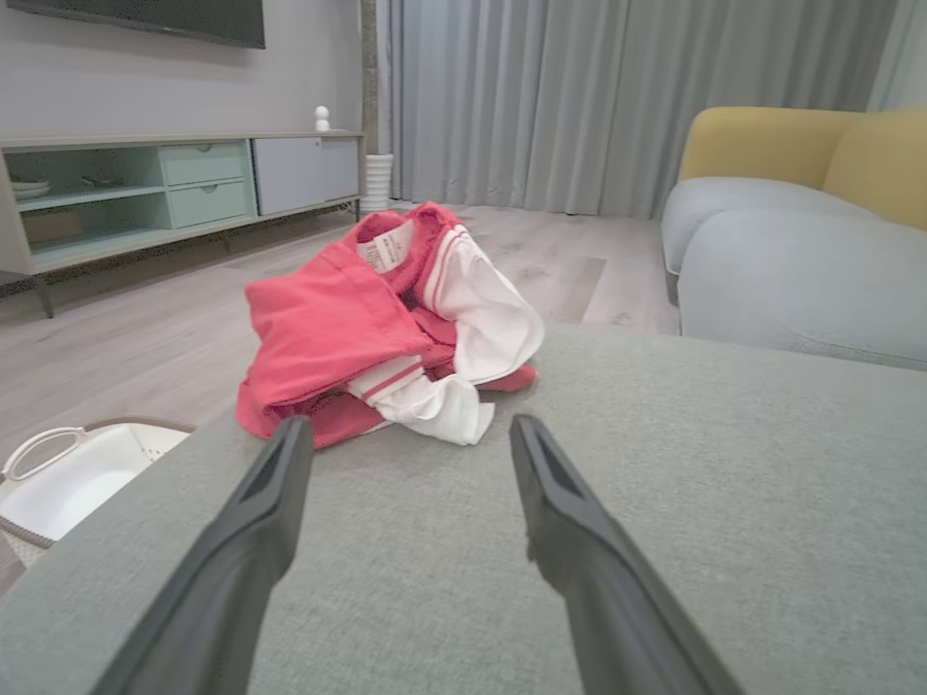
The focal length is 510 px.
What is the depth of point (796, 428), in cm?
30.2
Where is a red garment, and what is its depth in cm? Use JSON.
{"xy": [338, 323], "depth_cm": 31.8}
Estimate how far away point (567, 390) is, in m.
0.35
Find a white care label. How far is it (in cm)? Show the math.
Location: (383, 251)
Edges: (365, 261), (411, 239)
Span in the image = sqrt((411 - 365)^2 + (261 - 239)^2) = 51 px
Real span: about 3.7 cm
Depth = focal length * real span / span in the image = 510 * 3.7 / 51 = 37.0 cm
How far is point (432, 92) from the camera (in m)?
3.60
